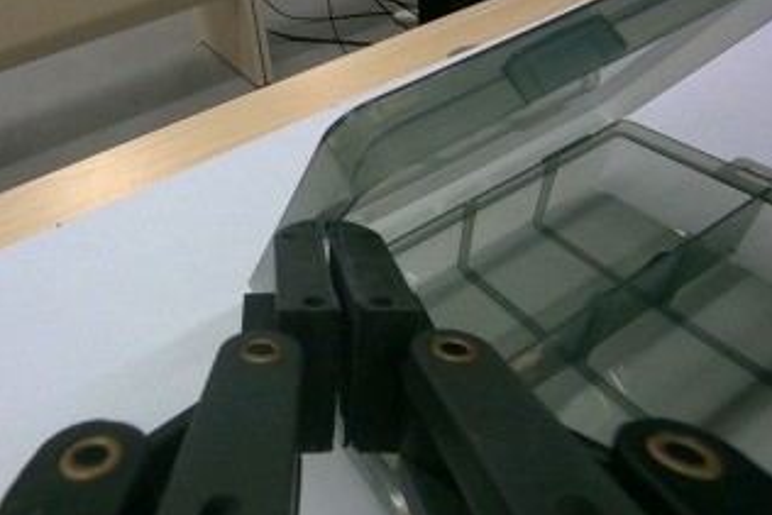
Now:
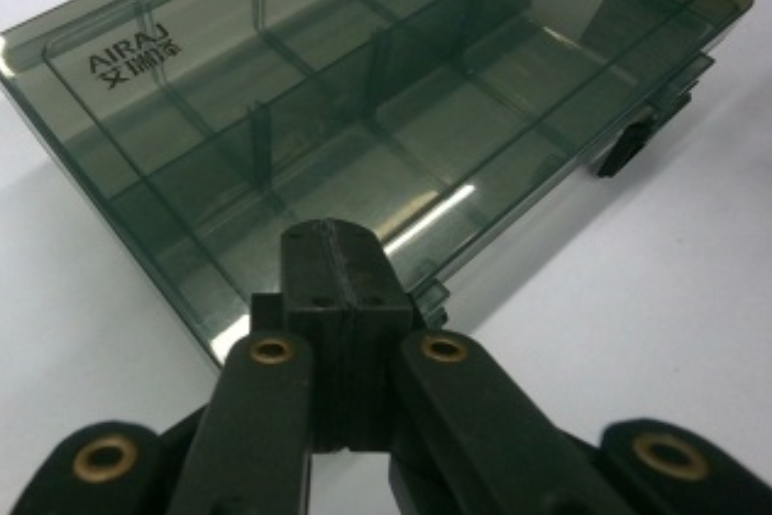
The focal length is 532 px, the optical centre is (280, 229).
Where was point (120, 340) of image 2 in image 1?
out of view
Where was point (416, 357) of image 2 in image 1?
on the gripper
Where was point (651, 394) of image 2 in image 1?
out of view
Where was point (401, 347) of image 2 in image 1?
on the gripper
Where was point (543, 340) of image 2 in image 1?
out of view
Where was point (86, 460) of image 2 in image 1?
on the gripper
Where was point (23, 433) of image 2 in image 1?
out of view
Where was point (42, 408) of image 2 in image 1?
out of view
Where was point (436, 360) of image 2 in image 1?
on the gripper
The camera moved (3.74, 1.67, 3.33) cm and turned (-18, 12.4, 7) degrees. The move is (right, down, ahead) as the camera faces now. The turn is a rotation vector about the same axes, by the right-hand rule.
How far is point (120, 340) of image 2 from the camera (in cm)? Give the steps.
Same point in image 1: out of view, so can't triangulate
Depth ≈ 16.2 cm
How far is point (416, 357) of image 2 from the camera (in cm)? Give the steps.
Same point in image 1: it moves with the camera, so can't triangulate
Depth ≈ 6.9 cm
